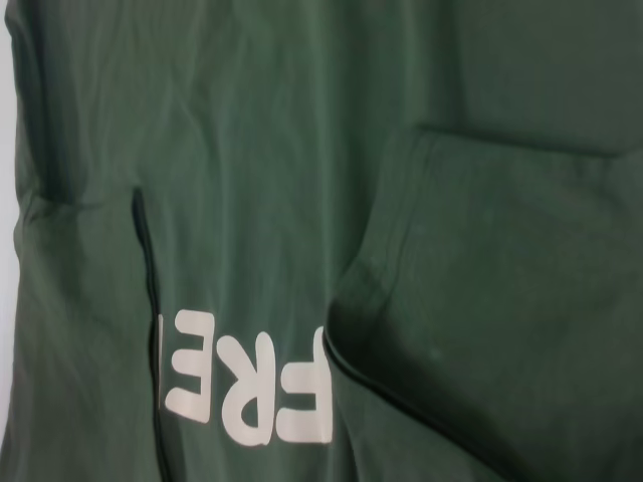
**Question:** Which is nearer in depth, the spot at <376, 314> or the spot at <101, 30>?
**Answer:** the spot at <376, 314>

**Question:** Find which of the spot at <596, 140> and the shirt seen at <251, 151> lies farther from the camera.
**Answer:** the shirt seen at <251, 151>

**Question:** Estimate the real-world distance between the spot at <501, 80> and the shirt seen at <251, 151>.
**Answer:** 12.6 centimetres

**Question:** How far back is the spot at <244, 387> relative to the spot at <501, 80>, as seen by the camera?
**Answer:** 7.3 centimetres

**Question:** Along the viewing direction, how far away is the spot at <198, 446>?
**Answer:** 29.8 centimetres

